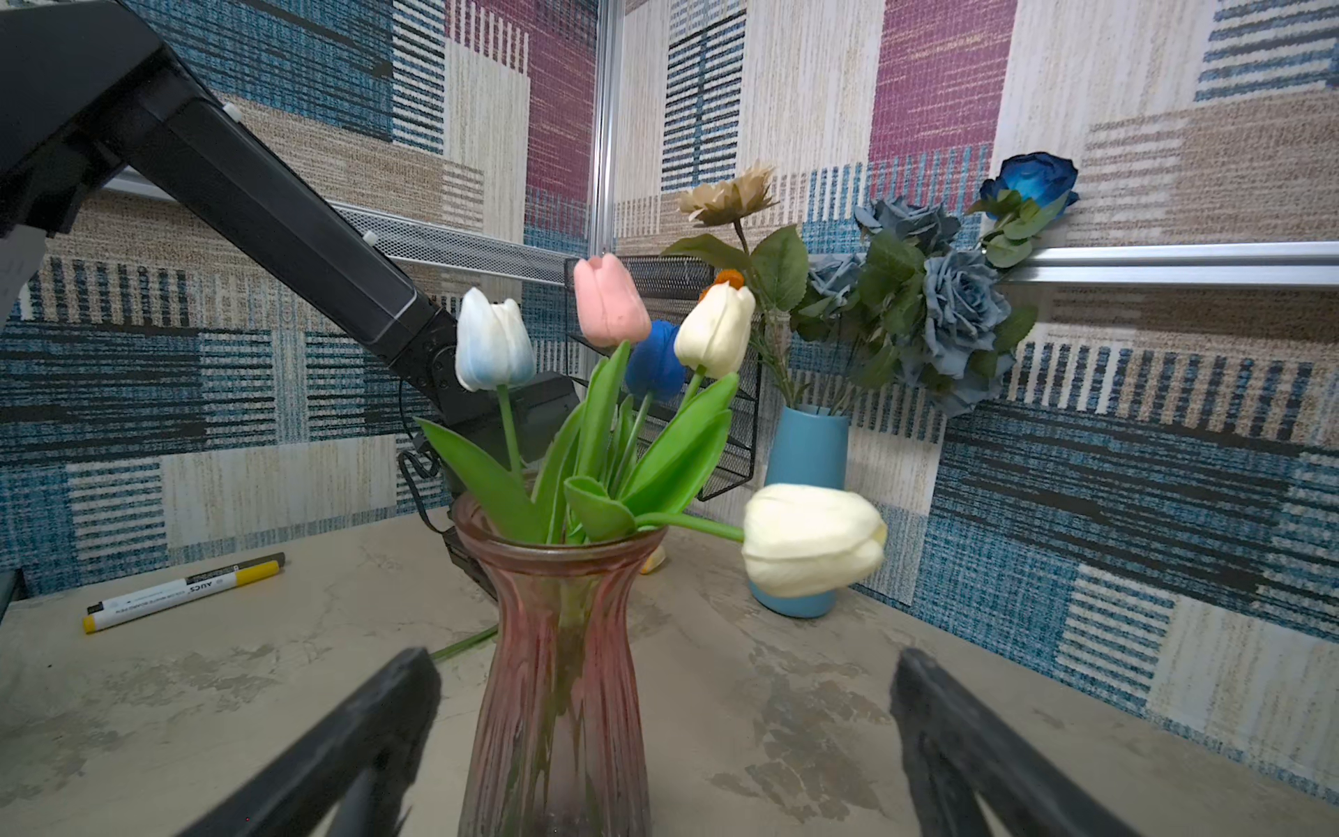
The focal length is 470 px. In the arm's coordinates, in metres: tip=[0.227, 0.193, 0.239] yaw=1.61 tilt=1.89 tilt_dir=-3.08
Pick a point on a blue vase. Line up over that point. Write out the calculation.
Blue vase: at (806, 460)
Going straight down, the gripper lands: below the picture
Gap right in the picture ≈ 0.165 m
Gap up in the picture ≈ 0.401 m
Picture right, in the arm's axes = (cos(yaw), sin(yaw)) = (cos(1.61), sin(1.61)) = (-0.039, 0.999)
Picture up, in the arm's axes = (-sin(yaw), cos(yaw)) = (-0.999, -0.039)
Move = gap right * picture right + gap up * picture up = 0.165 * (-0.039, 0.999) + 0.401 * (-0.999, -0.039) = (-0.407, 0.149) m
New position = tip + move = (0.227, 0.193) + (-0.407, 0.149) = (-0.180, 0.342) m
Length of the move = sqrt((-0.407)^2 + 0.149^2) = 0.433 m
Lined up already (within 0.02 m)? 0.433 >= 0.02, so no
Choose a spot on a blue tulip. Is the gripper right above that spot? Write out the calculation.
Blue tulip: at (653, 376)
Going straight down, the gripper lands: below the picture
Gap right in the picture ≈ -0.006 m
Gap up in the picture ≈ 0.183 m
Picture right, in the arm's axes = (cos(yaw), sin(yaw)) = (cos(1.61), sin(1.61)) = (-0.039, 0.999)
Picture up, in the arm's axes = (-sin(yaw), cos(yaw)) = (-0.999, -0.039)
Move = gap right * picture right + gap up * picture up = -0.006 * (-0.039, 0.999) + 0.183 * (-0.999, -0.039) = (-0.183, -0.013) m
New position = tip + move = (0.227, 0.193) + (-0.183, -0.013) = (0.044, 0.180) m
Length of the move = sqrt((-0.183)^2 + (-0.013)^2) = 0.183 m
Lined up (within 0.02 m)? 0.183 >= 0.02, so no
